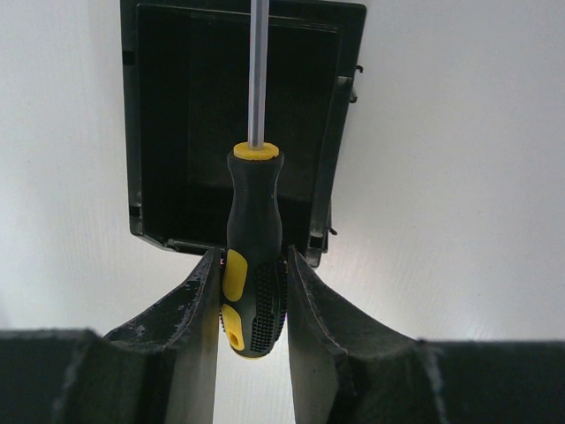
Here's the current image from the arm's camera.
> am i right that the spot at pixel (538, 94) is further from camera than the screwdriver located at (255, 221)
Reply YES or NO.
YES
> am i right that the spot at pixel (462, 326) is further from camera than the spot at pixel (175, 32)
Reply YES or NO.
YES
> am i right that the spot at pixel (352, 208) is further from camera than the black open-topped bin located at (173, 114)
Reply YES or NO.
YES
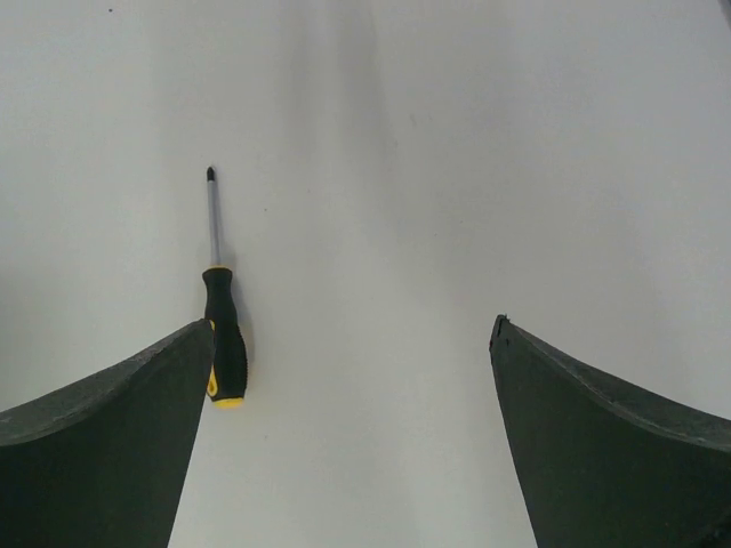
> am i right that the spot at pixel (65, 473) is further from camera than the screwdriver located at (224, 331)
Reply YES or NO.
NO
> am i right that the spot at pixel (351, 37) is further from camera than the spot at pixel (471, 241)
Reply YES or NO.
YES
> am i right that the spot at pixel (184, 55) is further from camera than the spot at pixel (669, 256)
Reply YES or NO.
YES
